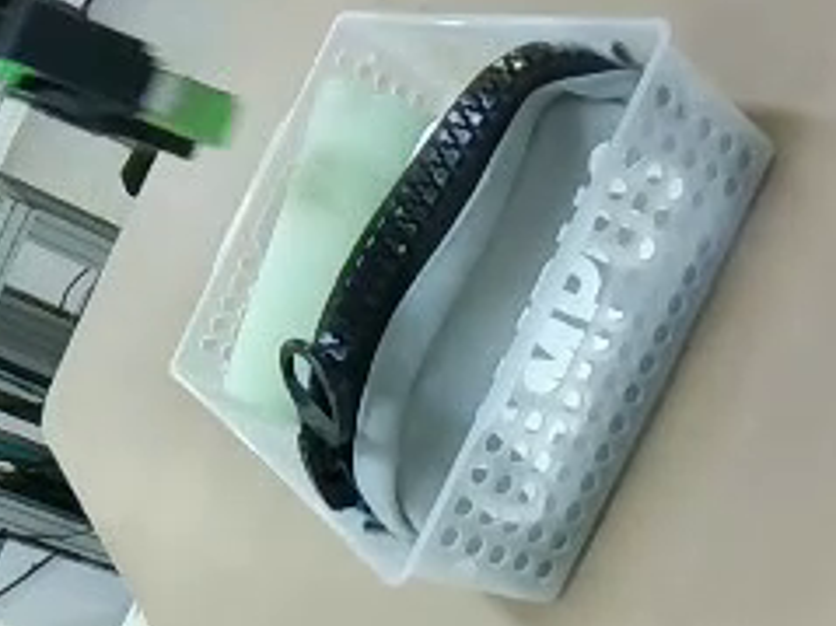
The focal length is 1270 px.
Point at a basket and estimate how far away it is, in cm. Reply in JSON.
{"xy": [662, 204], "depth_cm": 43.3}
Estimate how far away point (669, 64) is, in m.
0.407
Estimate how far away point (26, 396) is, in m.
2.148
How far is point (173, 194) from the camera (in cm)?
100.2
